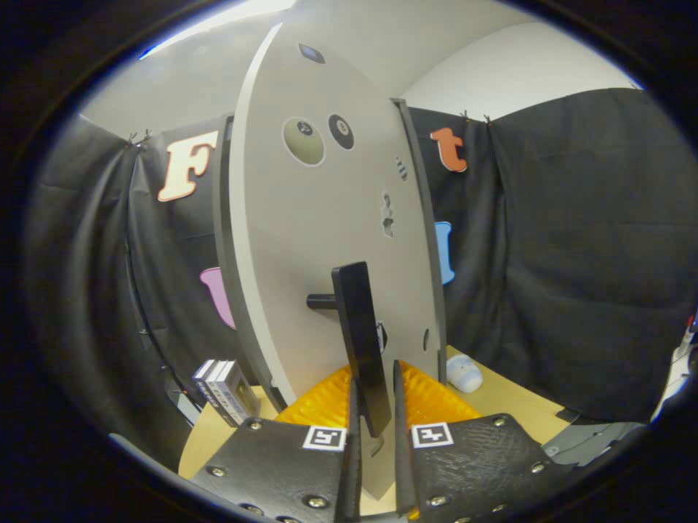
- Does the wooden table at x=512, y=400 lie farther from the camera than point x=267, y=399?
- No.
